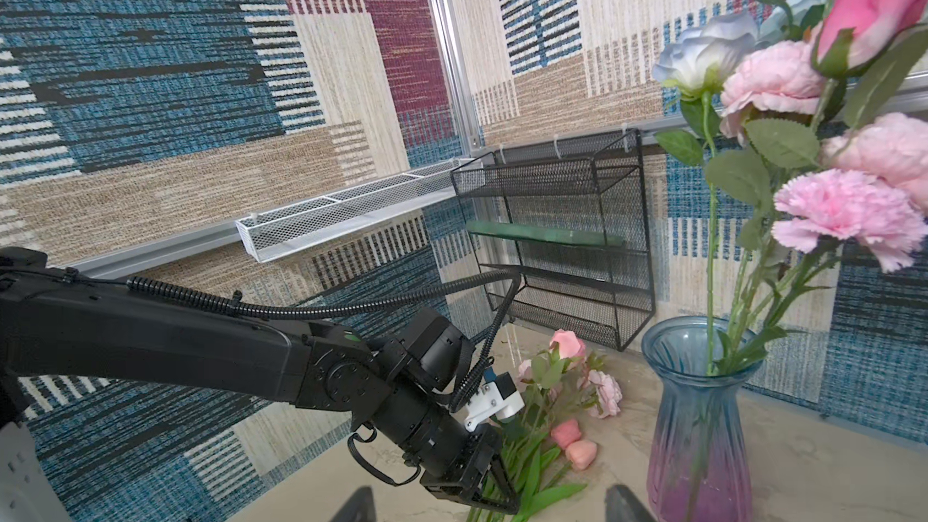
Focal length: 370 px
- In the image, which vertical direction moves the gripper away from the large leaf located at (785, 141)?
= down
- To drag the large pink bloom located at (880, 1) across to the large leaf, does it go up or down in the image?
= down
- Which lateral direction increases the gripper's distance from the large pink bloom?
= left
- To narrow the gripper's gap from the pink flower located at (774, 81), is a move to the left or to the right needed?
= right
- The camera is staying still. Which way should the large leaf move so it's centred from side to side in the photo?
= left
- Toward the large pink bloom in the image: is the pink flower moved up or down?
= up
- would the gripper's fingertips end up short of the pink flower after going 200 mm forward?
= Yes
